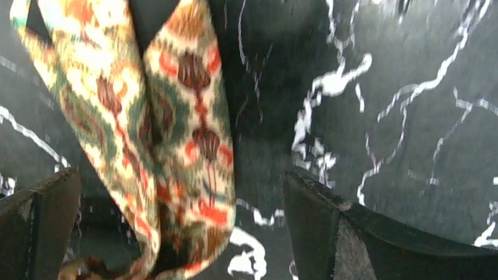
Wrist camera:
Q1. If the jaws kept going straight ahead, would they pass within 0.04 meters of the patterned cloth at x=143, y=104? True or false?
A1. true

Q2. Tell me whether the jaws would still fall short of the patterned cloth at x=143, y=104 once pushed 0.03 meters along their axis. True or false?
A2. false

